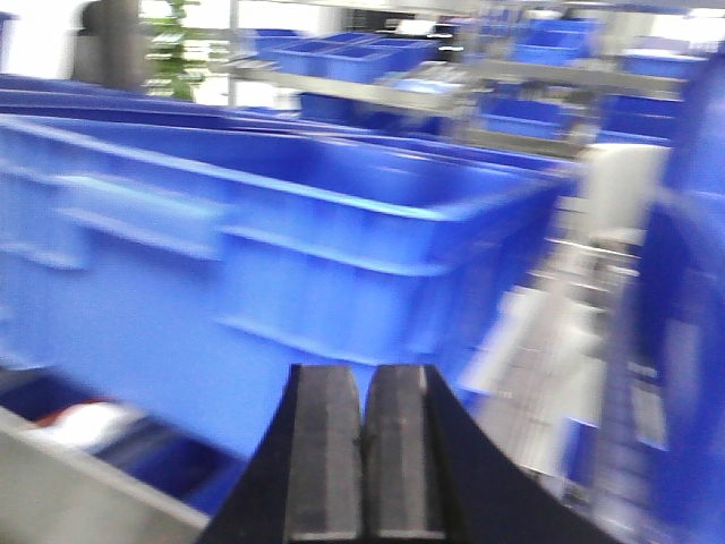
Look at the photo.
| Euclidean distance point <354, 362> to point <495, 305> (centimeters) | 24.8 |
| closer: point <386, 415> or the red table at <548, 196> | can't see any red table |
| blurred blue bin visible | true |
